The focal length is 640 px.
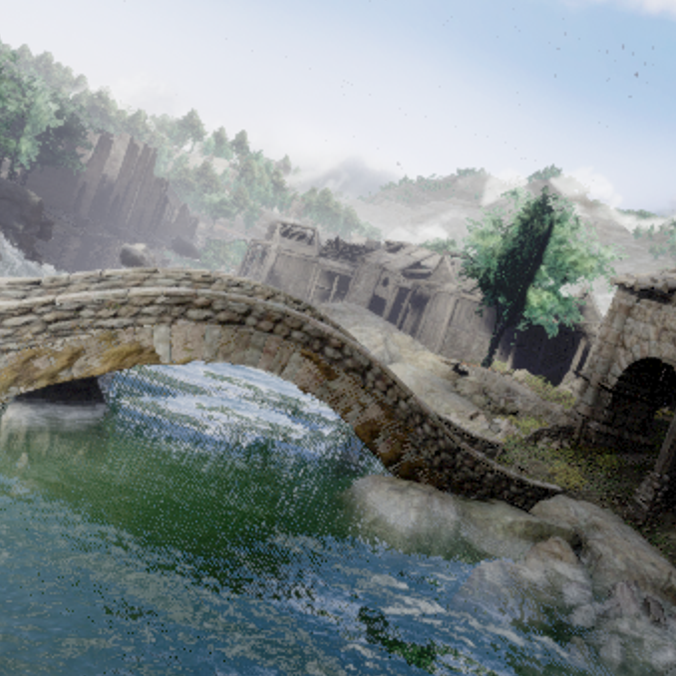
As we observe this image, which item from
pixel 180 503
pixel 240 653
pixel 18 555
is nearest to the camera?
pixel 240 653

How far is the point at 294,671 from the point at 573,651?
18.9 ft

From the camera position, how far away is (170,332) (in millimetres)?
15816

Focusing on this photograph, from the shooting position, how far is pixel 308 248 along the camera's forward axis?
78944 mm

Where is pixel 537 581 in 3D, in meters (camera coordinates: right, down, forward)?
(4.71, 5.61, 14.76)

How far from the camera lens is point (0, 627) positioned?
35.2 ft

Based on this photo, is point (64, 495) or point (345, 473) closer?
point (64, 495)

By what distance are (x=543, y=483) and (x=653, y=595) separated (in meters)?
4.86

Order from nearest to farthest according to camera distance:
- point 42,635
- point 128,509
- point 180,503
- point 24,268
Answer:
point 42,635 → point 128,509 → point 180,503 → point 24,268

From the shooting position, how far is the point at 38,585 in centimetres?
1188

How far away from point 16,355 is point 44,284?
12.8ft

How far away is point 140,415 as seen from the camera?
21459 mm

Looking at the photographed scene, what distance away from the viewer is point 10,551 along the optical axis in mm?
12500

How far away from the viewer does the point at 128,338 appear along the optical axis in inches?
614

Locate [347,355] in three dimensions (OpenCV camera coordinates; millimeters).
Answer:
(386, 425, 16926)

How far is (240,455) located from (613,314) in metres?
15.8

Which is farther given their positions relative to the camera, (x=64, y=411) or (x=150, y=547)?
(x=64, y=411)

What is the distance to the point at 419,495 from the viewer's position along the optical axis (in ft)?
55.4

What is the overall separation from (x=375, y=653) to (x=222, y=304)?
27.2ft

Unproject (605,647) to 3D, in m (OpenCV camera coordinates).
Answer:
(5.51, 6.27, 12.87)

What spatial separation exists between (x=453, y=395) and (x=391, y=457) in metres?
13.0

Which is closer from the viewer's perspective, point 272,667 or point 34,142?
point 272,667

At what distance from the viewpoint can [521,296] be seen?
42443mm
